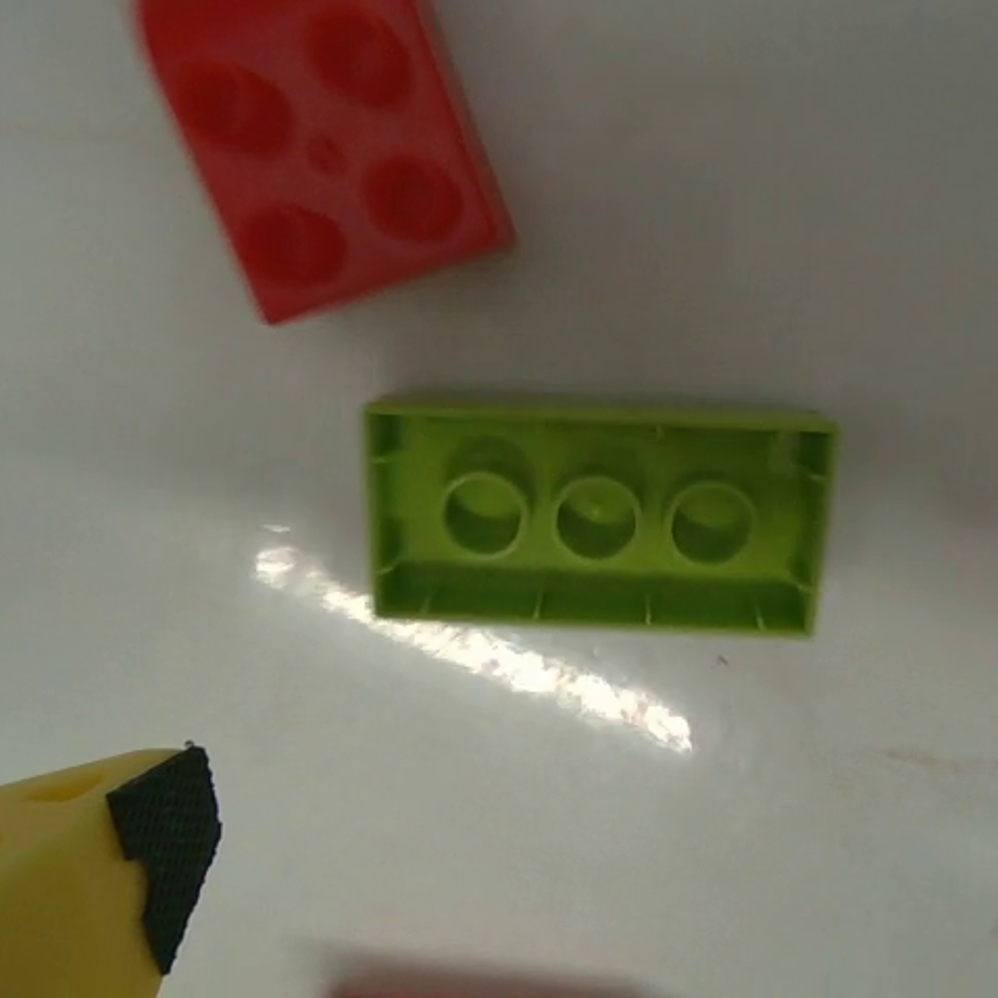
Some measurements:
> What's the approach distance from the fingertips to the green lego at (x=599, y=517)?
35 mm
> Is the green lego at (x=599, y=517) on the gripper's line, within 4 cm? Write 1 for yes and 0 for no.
1
